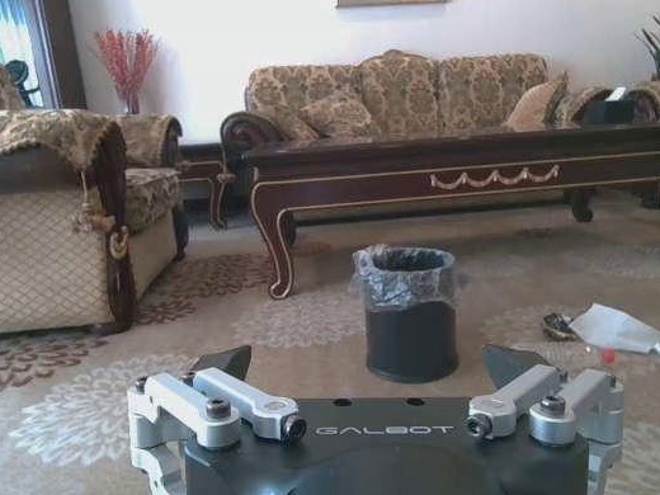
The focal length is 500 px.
Would point (227, 74) be more than 2 m from the camera in this shot?
Yes
need distance point (155, 36) to point (108, 430)
About 3.10 m, straight-line.
Quick one: depth of point (543, 345)?
That's 1.24 m.
How far from the camera would you say point (293, 165) is?
Roughly 1.64 m.
If you stretched a string from point (227, 74) straight to point (293, 165), how long would it be?
It comes to 2.20 m.
